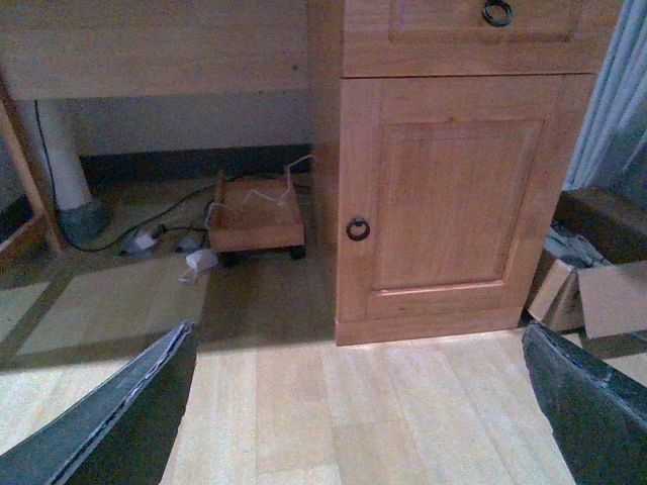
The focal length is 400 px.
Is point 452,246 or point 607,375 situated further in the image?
point 452,246

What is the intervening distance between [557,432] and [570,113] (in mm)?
704

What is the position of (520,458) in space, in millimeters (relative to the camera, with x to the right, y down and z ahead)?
(317, 341, 643)

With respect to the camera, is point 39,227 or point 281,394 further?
point 39,227

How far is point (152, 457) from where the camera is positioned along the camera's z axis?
8.0 cm

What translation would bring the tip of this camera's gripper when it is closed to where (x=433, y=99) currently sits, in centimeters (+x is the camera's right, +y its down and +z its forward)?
(15.6, -24.5, 50.2)

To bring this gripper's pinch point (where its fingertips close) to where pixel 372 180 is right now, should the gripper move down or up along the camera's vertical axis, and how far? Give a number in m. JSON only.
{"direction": "up", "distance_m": 0.133}

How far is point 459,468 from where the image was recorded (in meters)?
0.63

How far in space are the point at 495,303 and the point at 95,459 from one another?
867mm

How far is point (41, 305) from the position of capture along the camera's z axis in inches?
39.04

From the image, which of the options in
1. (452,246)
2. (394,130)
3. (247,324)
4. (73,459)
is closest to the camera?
(73,459)

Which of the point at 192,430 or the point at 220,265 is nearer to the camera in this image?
the point at 192,430

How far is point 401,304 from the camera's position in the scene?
2.633 ft

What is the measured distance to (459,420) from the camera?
27.76 inches

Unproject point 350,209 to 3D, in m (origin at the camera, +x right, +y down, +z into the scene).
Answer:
(0.045, -0.064, 0.691)

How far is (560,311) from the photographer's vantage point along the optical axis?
2.846ft

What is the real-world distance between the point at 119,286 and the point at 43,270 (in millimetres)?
265

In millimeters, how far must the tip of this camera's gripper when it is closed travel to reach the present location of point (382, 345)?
789

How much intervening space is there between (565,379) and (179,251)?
3.988 feet

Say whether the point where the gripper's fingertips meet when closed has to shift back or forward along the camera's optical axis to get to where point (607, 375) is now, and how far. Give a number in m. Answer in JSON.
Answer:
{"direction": "back", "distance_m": 0.023}

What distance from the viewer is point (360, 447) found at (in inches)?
25.98

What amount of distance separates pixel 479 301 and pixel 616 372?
792 mm

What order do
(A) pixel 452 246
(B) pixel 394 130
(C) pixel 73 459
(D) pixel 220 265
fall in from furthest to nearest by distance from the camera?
1. (D) pixel 220 265
2. (A) pixel 452 246
3. (B) pixel 394 130
4. (C) pixel 73 459

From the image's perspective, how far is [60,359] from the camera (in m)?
0.83

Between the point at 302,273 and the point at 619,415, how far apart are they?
3.368 ft

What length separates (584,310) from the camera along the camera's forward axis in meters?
0.82

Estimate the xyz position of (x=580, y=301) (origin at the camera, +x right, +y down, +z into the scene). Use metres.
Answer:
(0.547, 0.116, 0.850)
